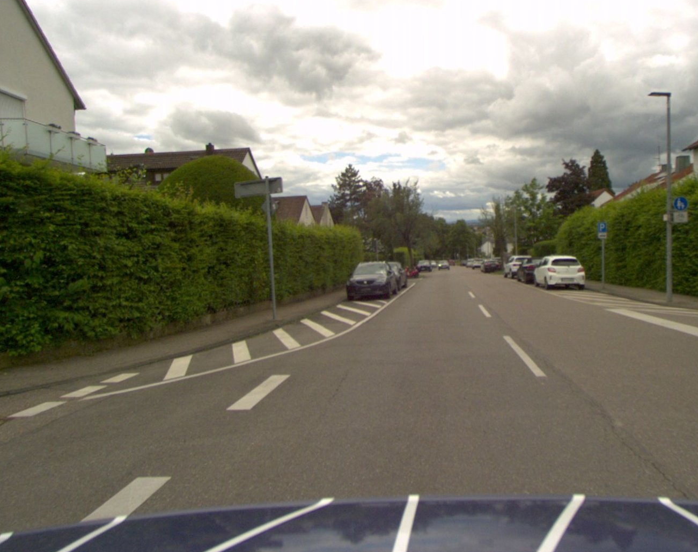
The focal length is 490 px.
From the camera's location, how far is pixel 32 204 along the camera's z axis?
304 inches

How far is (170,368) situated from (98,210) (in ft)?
9.51

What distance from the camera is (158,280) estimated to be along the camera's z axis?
10.5 meters

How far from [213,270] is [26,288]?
478 centimetres

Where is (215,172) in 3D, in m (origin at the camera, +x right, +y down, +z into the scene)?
(-3.89, -3.18, 15.51)

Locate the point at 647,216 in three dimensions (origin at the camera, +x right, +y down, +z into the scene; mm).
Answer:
(12380, -2445, 18439)

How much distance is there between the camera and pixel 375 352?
28.3 feet

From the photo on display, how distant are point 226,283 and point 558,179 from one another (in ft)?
178

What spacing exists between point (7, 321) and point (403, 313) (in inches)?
369

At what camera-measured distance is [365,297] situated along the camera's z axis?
22.1 meters

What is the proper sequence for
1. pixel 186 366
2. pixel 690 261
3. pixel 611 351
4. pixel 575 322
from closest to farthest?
pixel 611 351
pixel 186 366
pixel 575 322
pixel 690 261

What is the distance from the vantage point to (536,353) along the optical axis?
7.97m

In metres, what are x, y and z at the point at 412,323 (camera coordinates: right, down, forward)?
(1.68, 1.16, 12.13)

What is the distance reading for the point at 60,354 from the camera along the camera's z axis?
848 cm

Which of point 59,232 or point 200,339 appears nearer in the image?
point 59,232

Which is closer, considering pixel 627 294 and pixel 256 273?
pixel 256 273

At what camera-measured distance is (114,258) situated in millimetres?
8985

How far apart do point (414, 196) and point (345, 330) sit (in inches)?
1466

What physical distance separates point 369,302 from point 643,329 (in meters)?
11.1

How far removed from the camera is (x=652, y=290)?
17.5 m

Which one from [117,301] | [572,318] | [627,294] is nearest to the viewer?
[117,301]

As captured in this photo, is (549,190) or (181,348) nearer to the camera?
(181,348)

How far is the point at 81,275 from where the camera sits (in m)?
8.46
